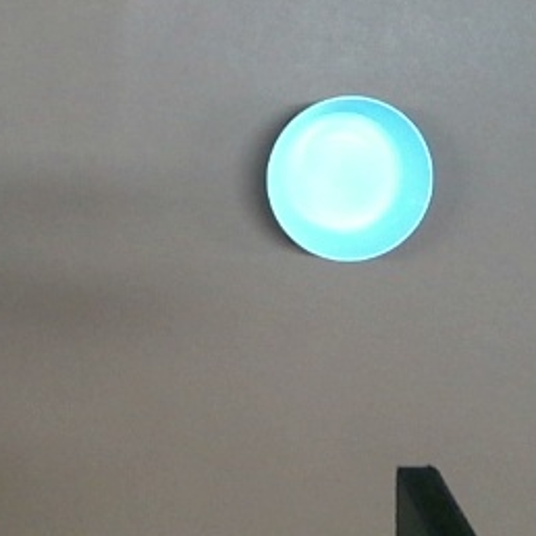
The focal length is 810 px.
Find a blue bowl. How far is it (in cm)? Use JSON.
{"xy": [347, 165], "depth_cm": 61.0}
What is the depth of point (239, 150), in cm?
61.4
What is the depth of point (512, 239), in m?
0.62
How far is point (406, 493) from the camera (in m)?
0.14
